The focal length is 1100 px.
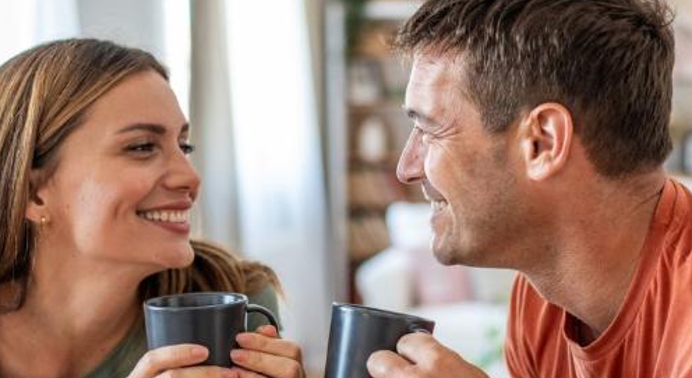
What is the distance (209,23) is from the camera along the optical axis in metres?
5.03

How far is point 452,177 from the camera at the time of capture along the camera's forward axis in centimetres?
127

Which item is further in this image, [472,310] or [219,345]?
[472,310]

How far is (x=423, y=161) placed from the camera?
1296 mm

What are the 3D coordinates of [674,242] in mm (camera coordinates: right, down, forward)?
(359, 58, 1182)

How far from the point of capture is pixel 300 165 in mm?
6216

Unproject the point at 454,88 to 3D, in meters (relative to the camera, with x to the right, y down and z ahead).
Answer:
(0.12, -0.12, 1.26)

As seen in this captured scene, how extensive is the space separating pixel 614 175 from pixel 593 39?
16 centimetres

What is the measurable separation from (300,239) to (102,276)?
15.0 ft

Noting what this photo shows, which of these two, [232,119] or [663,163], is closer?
[663,163]

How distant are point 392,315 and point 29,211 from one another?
27.1 inches

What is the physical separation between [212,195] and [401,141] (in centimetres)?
223

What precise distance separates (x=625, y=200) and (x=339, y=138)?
559 centimetres

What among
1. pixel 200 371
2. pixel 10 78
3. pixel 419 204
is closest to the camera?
pixel 200 371

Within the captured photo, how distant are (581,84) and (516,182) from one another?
13cm

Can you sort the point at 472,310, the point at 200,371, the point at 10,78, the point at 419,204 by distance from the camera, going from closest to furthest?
the point at 200,371 → the point at 10,78 → the point at 472,310 → the point at 419,204

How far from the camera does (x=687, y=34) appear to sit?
680cm

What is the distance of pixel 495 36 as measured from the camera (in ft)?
4.03

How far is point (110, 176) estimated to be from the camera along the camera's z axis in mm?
1587

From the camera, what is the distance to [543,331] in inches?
56.0

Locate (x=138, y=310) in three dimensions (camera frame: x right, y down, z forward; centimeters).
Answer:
(-32, 19, 171)

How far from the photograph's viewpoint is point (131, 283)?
163 centimetres

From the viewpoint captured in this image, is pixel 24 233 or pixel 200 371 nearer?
pixel 200 371
